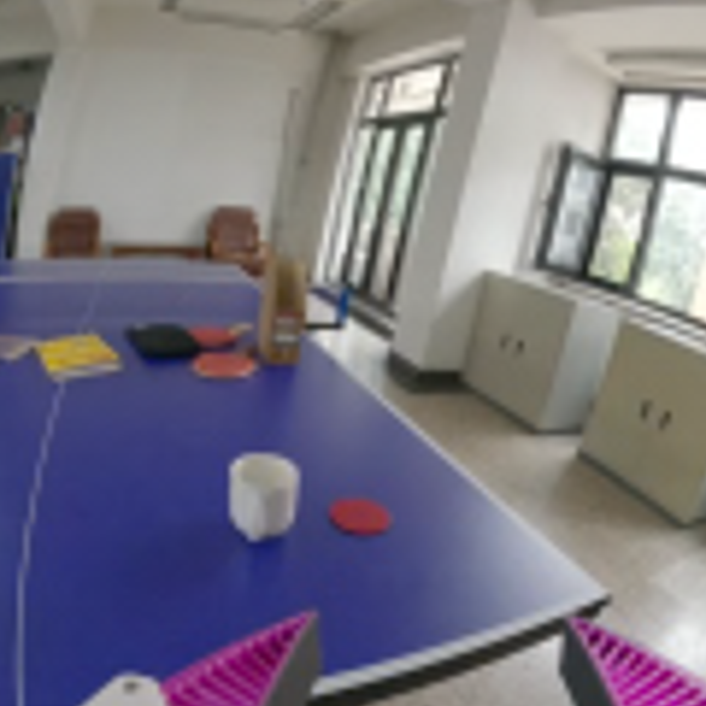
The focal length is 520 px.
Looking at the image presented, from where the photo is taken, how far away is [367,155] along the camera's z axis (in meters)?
6.00

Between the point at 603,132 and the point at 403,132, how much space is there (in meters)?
2.22

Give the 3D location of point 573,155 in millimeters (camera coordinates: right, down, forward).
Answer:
(1741, -1710, 3793)

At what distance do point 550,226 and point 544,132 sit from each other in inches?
32.45

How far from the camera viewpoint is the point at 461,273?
3.68 metres

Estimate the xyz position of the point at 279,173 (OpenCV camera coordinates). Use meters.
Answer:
(-1.060, -2.450, 6.685)

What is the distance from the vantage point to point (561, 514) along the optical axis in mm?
2295

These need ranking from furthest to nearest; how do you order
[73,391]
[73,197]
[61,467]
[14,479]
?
[73,197], [73,391], [61,467], [14,479]

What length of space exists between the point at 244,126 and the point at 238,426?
629.0cm

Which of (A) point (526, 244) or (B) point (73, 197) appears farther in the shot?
(B) point (73, 197)

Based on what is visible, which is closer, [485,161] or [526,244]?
[485,161]

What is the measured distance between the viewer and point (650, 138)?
11.818 ft

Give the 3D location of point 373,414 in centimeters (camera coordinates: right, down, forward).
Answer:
(4.4, 13.4, 112.3)

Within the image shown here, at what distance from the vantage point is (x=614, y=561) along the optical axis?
1.92m

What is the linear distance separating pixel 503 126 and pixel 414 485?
3.29m

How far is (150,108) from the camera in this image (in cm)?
562.1

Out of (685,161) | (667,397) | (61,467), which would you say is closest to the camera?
(61,467)

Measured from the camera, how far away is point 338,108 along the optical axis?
20.880ft

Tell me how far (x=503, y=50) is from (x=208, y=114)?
4.18m

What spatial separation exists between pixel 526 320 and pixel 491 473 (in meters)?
1.21

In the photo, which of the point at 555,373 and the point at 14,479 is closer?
the point at 14,479

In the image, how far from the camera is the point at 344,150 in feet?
20.35

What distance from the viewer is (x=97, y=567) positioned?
523mm
